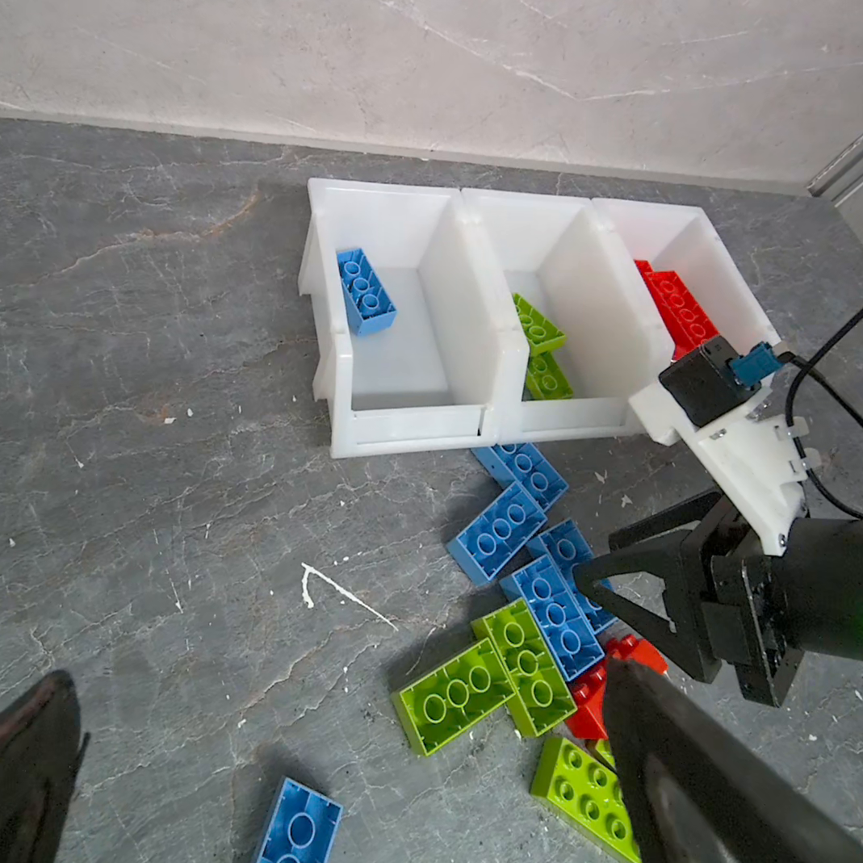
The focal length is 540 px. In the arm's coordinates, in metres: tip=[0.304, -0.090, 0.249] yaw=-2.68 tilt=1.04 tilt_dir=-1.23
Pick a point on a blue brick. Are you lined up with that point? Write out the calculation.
Blue brick: at (306, 816)
Spot straight below the gripper: (254, 748)
Offset right in the image ≈ 0.026 m
Offset up in the image ≈ -0.027 m
Image right, in the arm's axes = (cos(yaw), sin(yaw)) = (cos(-2.68), sin(-2.68)) = (-0.895, -0.445)
Image up, in the arm's axes = (-sin(yaw), cos(yaw)) = (0.445, -0.895)
Move = offset right × image right + offset up × image up = 0.026 × (-0.895, -0.445) + (-0.027) × (0.445, -0.895) = (-0.035, 0.013) m
New position = tip + move = (0.304, -0.090) + (-0.035, 0.013) = (0.269, -0.077) m
Distance to move = √((-0.035)² + 0.013²) = 0.037 m
Lined up (within 0.02 m)? 0.037 ≥ 0.02, so no
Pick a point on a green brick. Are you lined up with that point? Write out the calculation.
Green brick: at (542, 705)
Spot straight below the gripper: (254, 748)
Offset right in the image ≈ 0.162 m
Offset up in the image ≈ 0.019 m
Image right, in the arm's axes = (cos(yaw), sin(yaw)) = (cos(-2.68), sin(-2.68)) = (-0.895, -0.445)
Image up, in the arm's axes = (-sin(yaw), cos(yaw)) = (0.445, -0.895)
Move = offset right × image right + offset up × image up = 0.162 × (-0.895, -0.445) + 0.019 × (0.445, -0.895) = (-0.137, -0.089) m
New position = tip + move = (0.304, -0.090) + (-0.137, -0.089) = (0.167, -0.179) m
Distance to move = √((-0.137)² + (-0.089)²) = 0.163 m
Lined up (within 0.02 m)? 0.163 ≥ 0.02, so no
